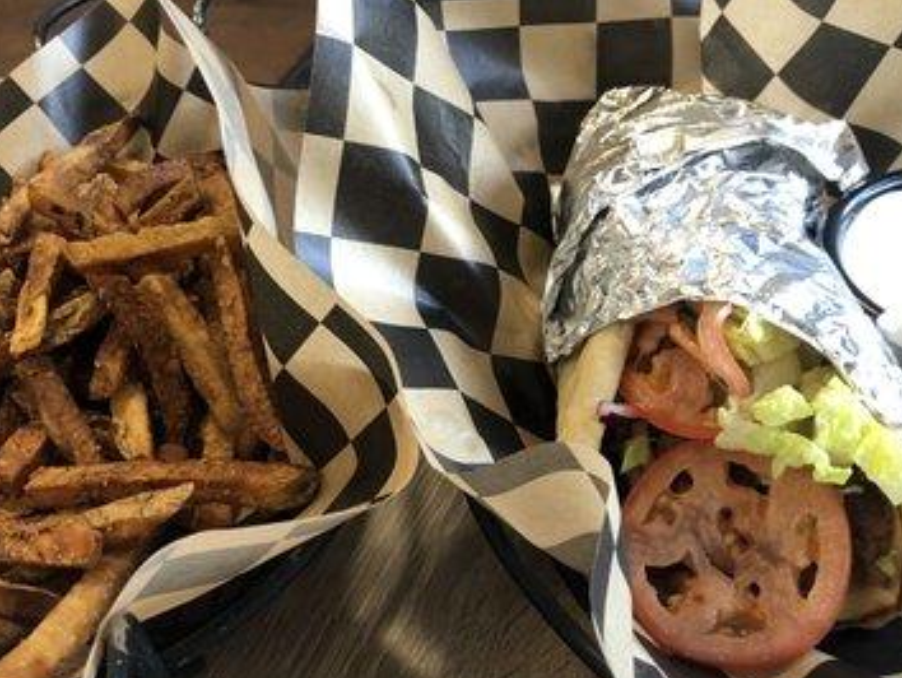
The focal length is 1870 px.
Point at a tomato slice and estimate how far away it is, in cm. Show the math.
Location: (735, 559)
Endpoints: (640, 480), (824, 633)
Size in pixels = √((824 - 640)² + (633 - 480)²) = 239 px
True size ≈ 6.1 cm
Distance from the camera = focal length × true size / size in pixels = 1870 × 6.1 / 239 = 47.7 cm
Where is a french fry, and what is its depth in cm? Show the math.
Location: (174, 472)
Endpoints: (24, 485), (317, 483)
Size in pixels = √((317 - 24)² + (485 - 483)²) = 293 px
True size ≈ 7.5 cm
Distance from the camera = focal length × true size / size in pixels = 1870 × 7.5 / 293 = 47.9 cm
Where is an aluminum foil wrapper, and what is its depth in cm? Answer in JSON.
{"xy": [712, 228], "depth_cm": 50.1}
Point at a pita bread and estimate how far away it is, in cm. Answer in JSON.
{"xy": [587, 429], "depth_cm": 49.3}
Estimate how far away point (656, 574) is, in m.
0.484
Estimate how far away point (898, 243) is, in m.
0.529
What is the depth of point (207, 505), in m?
0.477
